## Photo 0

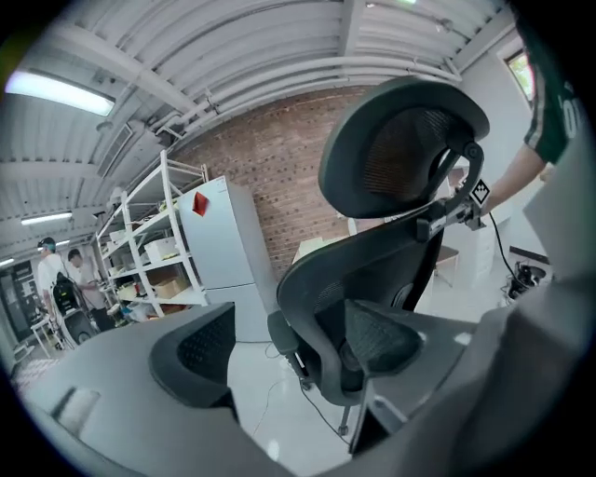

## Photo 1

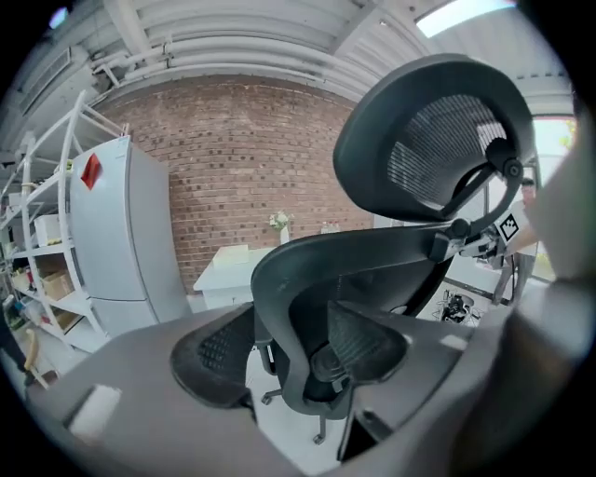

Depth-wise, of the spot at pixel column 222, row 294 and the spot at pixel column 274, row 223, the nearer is the spot at pixel column 222, row 294.
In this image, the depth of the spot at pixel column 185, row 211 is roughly 1.00 meters.
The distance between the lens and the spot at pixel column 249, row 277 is 0.75 meters.
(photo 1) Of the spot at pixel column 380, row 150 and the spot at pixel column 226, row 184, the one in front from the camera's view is the spot at pixel column 380, row 150.
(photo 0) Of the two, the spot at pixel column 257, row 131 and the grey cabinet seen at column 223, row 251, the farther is the spot at pixel column 257, row 131.
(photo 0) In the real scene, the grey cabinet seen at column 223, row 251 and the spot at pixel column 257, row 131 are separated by 1.41 meters, point to point.
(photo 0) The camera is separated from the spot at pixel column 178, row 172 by 1.13 meters.
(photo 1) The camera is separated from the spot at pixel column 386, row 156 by 0.11 meters.
